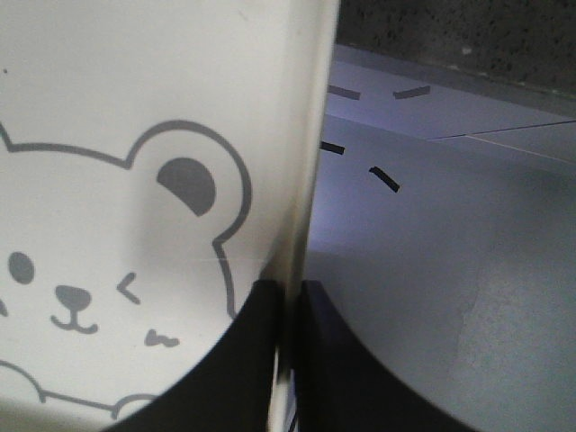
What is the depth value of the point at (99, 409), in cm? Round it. About 15 centimetres.
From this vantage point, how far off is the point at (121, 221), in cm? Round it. About 13 centimetres.
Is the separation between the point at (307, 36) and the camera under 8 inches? Yep.
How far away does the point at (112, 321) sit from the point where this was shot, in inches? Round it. About 5 inches.
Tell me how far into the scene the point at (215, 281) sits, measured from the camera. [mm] About 130 millimetres.
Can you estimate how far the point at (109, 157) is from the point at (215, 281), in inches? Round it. About 2 inches.
